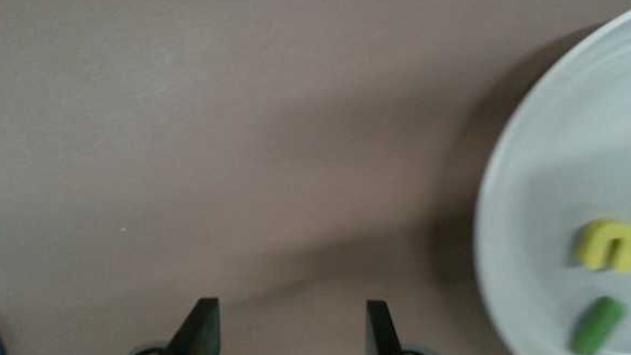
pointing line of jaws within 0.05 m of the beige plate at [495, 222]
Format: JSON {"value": false}
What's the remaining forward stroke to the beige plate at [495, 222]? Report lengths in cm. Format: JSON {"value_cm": 3}
